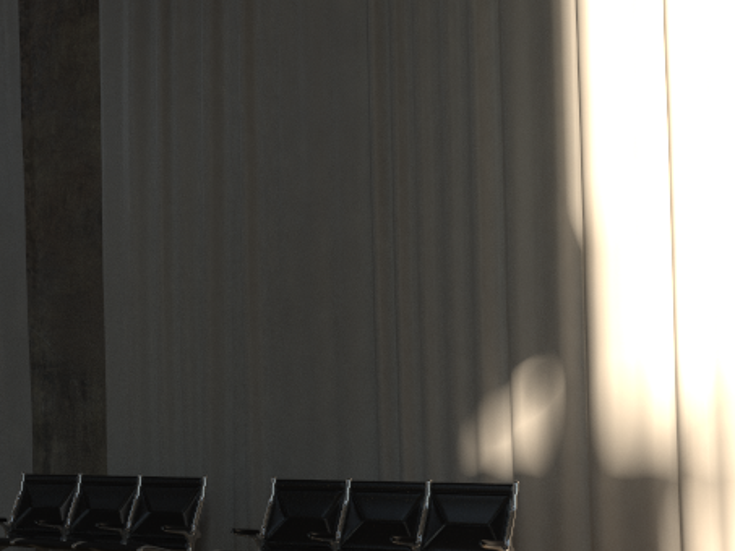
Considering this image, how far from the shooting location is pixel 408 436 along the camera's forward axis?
9.64 m

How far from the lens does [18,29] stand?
39.3 ft

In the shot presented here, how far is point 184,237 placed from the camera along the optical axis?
425 inches

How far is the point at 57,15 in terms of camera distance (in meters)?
11.9

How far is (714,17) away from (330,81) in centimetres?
279

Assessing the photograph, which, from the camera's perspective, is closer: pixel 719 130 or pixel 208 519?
pixel 719 130

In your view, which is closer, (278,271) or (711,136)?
(711,136)

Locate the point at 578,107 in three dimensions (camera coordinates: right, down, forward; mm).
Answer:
(1332, -1056, 9172)

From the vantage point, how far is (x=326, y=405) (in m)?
10.1

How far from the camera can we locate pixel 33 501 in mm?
10534

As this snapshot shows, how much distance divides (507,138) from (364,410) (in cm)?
213

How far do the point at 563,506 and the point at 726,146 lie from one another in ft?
7.94

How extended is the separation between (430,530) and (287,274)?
8.18ft

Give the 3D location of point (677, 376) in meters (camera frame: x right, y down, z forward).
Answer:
(1.85, 0.61, 8.58)

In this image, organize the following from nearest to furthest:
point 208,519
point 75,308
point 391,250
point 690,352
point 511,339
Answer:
point 690,352, point 511,339, point 391,250, point 208,519, point 75,308

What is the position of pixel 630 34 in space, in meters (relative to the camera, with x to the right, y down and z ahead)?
(1.61, -1.47, 8.94)

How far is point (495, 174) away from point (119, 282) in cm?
337

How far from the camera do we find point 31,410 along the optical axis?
11.9m

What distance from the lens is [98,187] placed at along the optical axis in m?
11.6

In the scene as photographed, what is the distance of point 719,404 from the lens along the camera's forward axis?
8495 millimetres

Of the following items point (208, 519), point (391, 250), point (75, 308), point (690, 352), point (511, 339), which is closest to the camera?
point (690, 352)

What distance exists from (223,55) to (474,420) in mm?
3453

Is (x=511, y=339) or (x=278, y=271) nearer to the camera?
(x=511, y=339)
